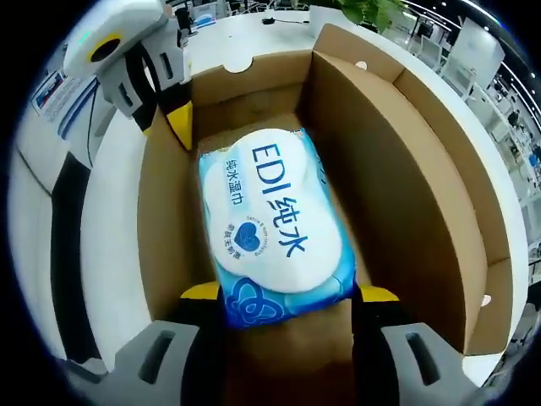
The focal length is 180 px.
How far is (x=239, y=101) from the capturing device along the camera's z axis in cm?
16.1

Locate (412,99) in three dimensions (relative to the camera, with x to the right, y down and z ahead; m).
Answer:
(0.180, -0.149, 0.166)

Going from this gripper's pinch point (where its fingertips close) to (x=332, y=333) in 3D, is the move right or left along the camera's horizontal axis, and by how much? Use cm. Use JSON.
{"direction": "right", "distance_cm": 3.1}

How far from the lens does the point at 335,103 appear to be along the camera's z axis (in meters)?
0.13

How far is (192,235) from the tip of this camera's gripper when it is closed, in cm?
9.2

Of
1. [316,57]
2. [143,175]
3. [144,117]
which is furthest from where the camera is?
[316,57]

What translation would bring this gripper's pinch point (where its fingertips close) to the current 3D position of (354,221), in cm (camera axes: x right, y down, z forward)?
(5.3, -4.2, 2.6)

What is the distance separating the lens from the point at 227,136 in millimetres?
192

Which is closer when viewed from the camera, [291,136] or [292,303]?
[292,303]

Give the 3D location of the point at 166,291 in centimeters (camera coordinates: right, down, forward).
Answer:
(-6.3, 4.6, 7.3)

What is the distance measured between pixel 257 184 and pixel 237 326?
0.09 m

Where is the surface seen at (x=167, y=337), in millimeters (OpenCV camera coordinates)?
(-47, 53, 46)

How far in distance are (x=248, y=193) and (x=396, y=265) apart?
0.12m

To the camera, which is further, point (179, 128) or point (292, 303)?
point (179, 128)

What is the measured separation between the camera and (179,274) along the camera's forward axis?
93mm

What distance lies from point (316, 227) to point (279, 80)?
0.15 meters

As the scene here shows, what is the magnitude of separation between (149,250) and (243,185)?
0.220 feet

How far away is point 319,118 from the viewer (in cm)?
16.8

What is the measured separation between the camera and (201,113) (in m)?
0.16

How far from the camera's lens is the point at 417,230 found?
87 mm

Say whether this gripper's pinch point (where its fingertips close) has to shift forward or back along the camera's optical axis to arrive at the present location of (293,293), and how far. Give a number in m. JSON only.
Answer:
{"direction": "back", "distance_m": 0.035}

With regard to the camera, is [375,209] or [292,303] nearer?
[292,303]

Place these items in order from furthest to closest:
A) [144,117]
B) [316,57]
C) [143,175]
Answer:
[316,57] → [144,117] → [143,175]

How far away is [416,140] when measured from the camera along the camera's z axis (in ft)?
0.32

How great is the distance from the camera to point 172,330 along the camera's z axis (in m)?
0.05

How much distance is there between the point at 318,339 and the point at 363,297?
8.0 centimetres
